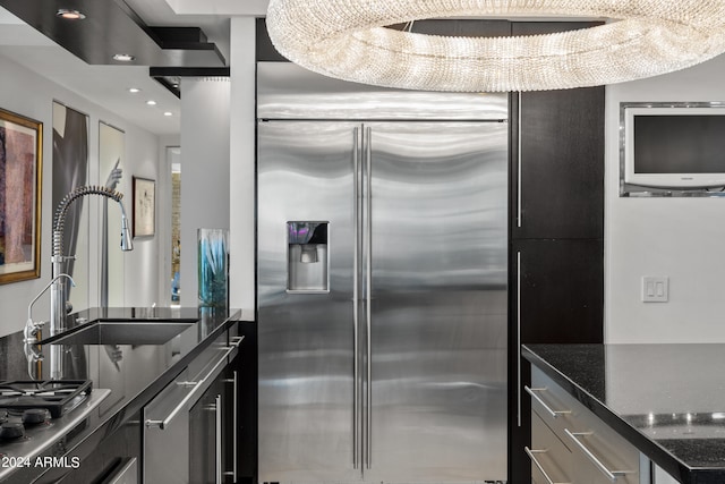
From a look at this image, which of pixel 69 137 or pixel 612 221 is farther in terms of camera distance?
pixel 69 137

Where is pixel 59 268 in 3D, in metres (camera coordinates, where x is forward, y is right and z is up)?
(2.37, -1.07, -0.09)

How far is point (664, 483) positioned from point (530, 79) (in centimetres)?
111

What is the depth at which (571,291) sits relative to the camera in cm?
335

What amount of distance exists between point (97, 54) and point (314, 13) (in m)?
2.59

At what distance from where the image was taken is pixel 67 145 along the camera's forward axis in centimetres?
524

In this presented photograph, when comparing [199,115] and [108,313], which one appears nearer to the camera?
[108,313]

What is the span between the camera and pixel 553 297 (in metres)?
3.34

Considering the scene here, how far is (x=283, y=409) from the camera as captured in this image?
3.29 m

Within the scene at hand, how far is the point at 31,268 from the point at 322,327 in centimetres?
248

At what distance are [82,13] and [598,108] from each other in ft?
7.95

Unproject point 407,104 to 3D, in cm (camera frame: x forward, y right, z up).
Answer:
(329, 22, 67)

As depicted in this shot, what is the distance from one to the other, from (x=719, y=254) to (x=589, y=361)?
1.71 m

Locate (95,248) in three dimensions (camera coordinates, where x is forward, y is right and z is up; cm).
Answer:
(588, -233, -6)

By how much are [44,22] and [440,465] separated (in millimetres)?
2717

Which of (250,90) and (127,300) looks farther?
(127,300)

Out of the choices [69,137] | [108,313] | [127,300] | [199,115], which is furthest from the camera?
[127,300]

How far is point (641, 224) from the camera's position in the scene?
11.0ft

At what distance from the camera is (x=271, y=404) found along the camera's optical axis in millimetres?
3285

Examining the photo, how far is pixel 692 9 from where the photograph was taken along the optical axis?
4.31 ft

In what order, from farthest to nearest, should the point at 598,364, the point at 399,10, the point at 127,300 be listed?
1. the point at 127,300
2. the point at 598,364
3. the point at 399,10

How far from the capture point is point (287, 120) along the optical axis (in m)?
3.26

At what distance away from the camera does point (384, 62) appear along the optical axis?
181 centimetres
